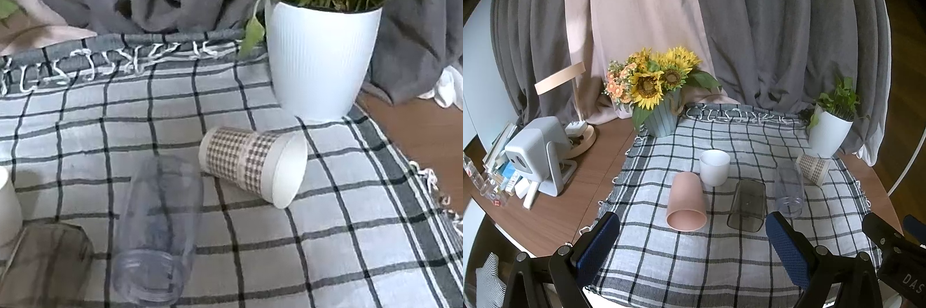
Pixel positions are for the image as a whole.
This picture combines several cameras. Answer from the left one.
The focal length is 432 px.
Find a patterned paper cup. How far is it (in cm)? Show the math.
Pixel: (254, 154)
Endpoints: (250, 194), (255, 132)
Span in pixels = sqrt((255 - 250)^2 + (194 - 132)^2) = 62 px
Real span ≈ 6.1 cm
Depth = focal length * real span / span in pixels = 432 * 6.1 / 62 = 42.5 cm
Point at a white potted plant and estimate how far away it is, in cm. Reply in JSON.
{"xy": [324, 56], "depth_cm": 44.7}
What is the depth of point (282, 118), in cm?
53.1
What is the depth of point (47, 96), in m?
0.614
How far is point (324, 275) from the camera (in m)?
0.368
